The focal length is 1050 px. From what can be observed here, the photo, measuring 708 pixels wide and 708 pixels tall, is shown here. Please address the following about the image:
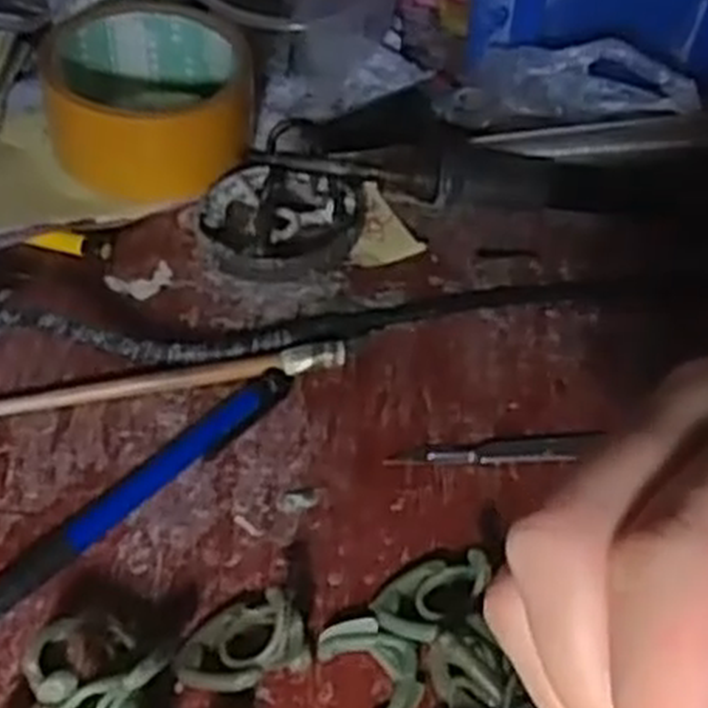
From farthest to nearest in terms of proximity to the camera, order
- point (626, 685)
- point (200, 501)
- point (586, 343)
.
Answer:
1. point (586, 343)
2. point (200, 501)
3. point (626, 685)

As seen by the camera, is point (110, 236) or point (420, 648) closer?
point (420, 648)

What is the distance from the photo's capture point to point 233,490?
1.173 feet

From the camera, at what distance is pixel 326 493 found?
14.02 inches

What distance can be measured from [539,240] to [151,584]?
0.721 ft

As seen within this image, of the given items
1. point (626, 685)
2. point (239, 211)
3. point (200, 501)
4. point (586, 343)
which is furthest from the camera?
point (239, 211)

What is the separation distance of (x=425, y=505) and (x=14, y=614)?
0.131m

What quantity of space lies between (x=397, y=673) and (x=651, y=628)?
17.0cm

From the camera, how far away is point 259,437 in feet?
1.228

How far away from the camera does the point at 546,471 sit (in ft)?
1.187

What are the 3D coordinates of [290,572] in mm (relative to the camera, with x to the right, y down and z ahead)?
(-20, 69, 335)

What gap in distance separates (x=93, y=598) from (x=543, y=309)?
0.204 metres

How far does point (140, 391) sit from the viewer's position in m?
0.386

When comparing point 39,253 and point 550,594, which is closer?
point 550,594

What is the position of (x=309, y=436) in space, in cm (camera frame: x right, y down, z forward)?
(-1.6, 2.9, 37.5)

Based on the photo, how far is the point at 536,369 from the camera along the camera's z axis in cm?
39.7

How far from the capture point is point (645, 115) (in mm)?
484

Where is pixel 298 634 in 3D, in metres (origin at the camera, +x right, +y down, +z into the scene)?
(-0.016, 0.080, 0.301)

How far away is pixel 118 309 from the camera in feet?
1.384

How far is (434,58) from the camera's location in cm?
55.4

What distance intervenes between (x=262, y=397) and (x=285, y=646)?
0.106 metres

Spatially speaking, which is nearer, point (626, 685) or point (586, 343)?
point (626, 685)

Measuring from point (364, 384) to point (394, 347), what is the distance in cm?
2.1
